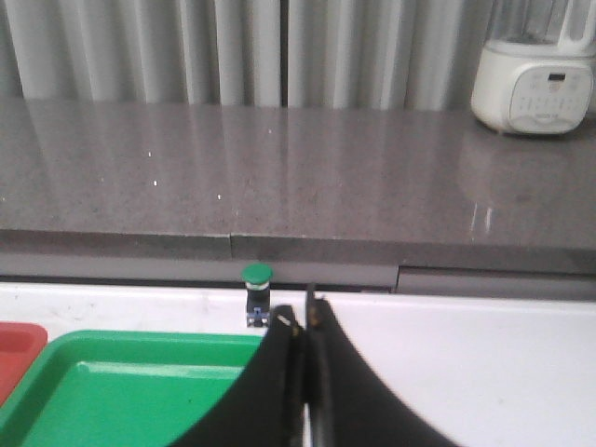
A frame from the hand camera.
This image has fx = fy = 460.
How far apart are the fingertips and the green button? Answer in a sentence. I'd put it at 44.9cm.
